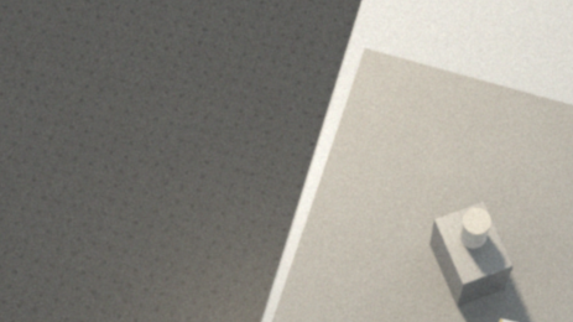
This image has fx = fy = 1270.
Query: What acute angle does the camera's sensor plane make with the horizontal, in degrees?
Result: 24 deg
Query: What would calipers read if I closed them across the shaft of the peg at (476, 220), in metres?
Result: 0.023 meters
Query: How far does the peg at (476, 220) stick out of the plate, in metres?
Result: 0.034 meters
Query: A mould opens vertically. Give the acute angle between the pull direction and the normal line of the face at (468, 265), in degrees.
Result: 0 deg
